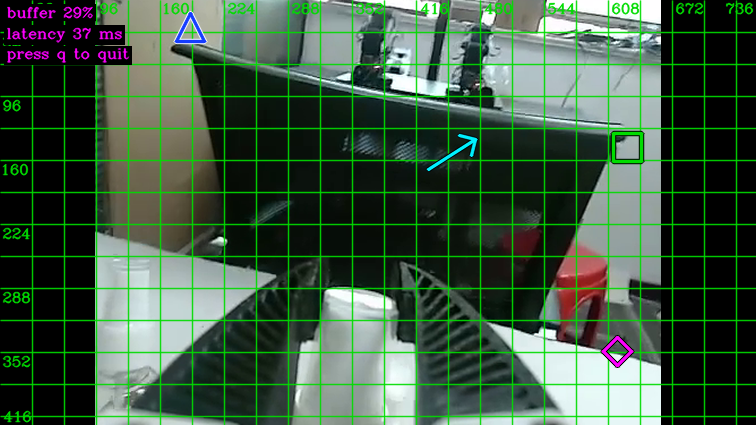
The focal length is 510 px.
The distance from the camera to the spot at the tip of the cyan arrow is 0.5m.
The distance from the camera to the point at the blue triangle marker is 1.3m.
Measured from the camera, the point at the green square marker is 2.0m away.
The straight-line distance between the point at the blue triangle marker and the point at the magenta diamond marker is 1.7m.
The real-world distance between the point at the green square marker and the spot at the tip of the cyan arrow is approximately 1.8m.
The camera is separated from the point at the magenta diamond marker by 1.8m.
